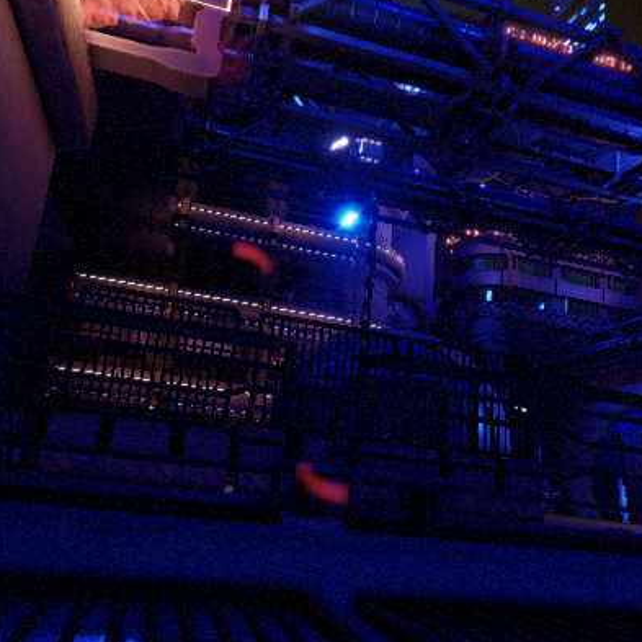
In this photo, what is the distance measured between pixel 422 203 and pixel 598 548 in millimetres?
18459

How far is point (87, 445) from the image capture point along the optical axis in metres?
6.88

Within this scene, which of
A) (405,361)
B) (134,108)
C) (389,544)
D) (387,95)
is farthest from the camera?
(134,108)

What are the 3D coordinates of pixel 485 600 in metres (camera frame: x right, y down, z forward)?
(1.10, 1.89, 3.49)

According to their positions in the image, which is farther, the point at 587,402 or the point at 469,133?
the point at 587,402

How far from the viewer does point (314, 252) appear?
2954cm

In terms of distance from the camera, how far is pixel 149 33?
10509 millimetres

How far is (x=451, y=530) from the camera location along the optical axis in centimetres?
373

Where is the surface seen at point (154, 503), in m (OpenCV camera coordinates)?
(-1.07, 1.17, 3.18)

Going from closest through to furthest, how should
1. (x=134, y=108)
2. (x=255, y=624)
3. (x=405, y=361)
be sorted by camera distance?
(x=255, y=624), (x=405, y=361), (x=134, y=108)

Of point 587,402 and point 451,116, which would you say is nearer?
point 451,116

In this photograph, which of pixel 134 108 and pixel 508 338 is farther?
pixel 508 338

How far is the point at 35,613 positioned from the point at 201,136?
17.6 metres

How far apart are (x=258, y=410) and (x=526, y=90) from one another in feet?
61.8

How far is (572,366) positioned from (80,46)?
3456cm

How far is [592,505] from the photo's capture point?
414 centimetres

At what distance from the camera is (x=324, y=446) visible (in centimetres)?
788

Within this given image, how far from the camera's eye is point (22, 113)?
6.04 meters

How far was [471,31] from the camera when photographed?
37.9 ft

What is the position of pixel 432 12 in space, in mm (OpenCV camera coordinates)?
(2151, -6086, 11040)

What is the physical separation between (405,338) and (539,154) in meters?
5.90

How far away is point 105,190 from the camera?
19.6m

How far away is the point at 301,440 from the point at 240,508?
61cm
